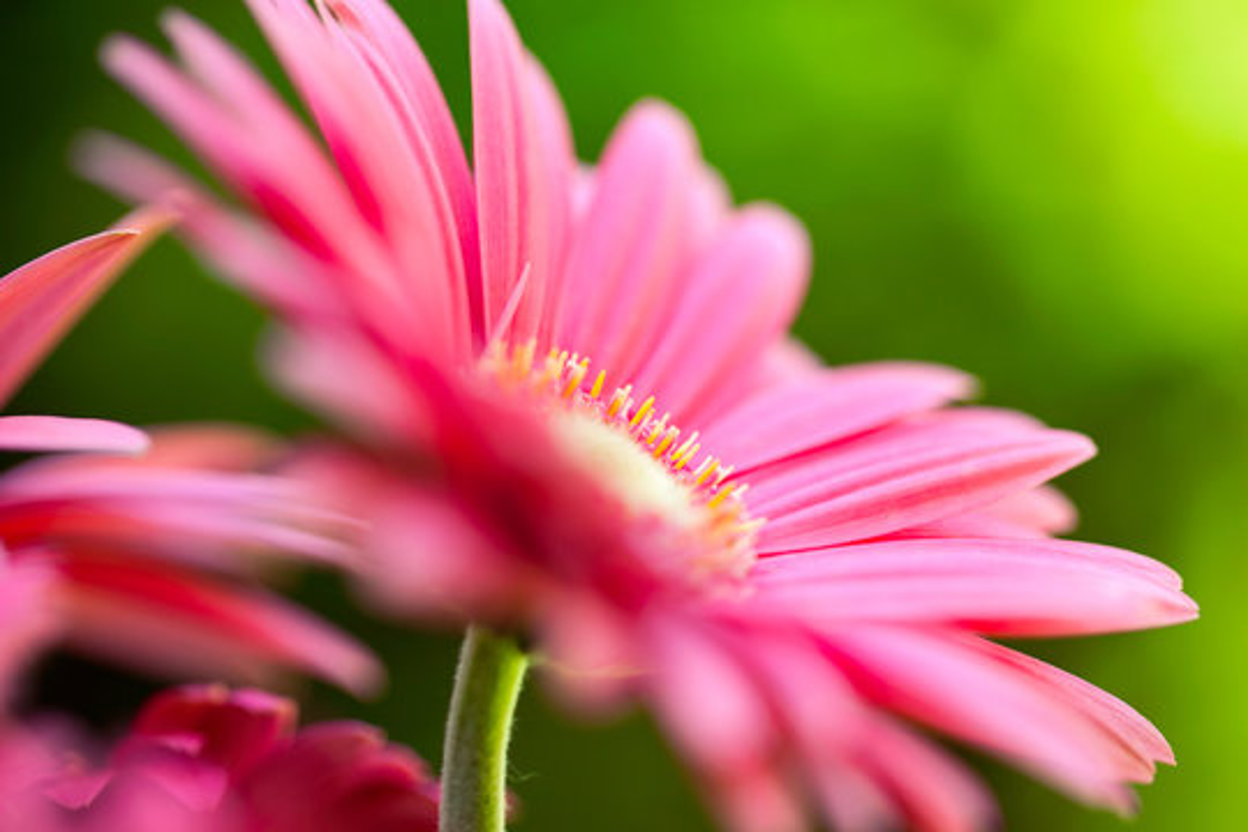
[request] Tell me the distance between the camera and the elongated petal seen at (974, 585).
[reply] approx. 0.157 meters
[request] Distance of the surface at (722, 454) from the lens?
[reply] approx. 0.212 meters
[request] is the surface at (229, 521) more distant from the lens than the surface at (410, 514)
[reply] yes
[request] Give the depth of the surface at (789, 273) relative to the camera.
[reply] approx. 0.227 meters
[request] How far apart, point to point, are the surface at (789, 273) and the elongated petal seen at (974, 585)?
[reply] approx. 0.075 meters
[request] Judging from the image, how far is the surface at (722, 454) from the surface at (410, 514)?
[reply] approx. 0.085 meters
